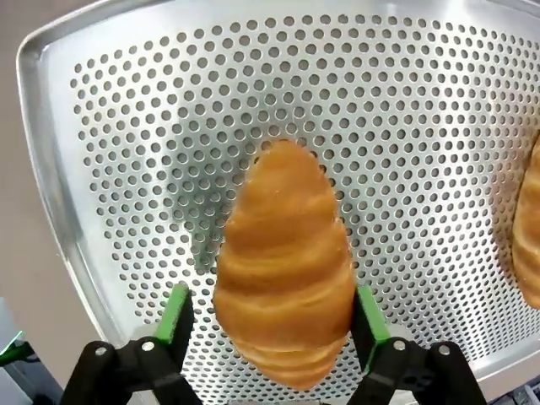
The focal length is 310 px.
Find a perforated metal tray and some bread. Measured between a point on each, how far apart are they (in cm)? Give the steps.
Perforated metal tray: pixel (153, 100), depth ≈ 12.9 cm
Bread: pixel (283, 293), depth ≈ 12.0 cm
Offset in the image plane ≈ 10.3 cm
Depth offset = 12.9 − 12.0 = 0.9 cm
Straight-line distance = √(offset in the image plane² + depth offset²) = √(10.3² + 0.9²) = 10.3 cm
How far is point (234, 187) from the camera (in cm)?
14.6
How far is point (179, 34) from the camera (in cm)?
11.9
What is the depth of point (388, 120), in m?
0.14
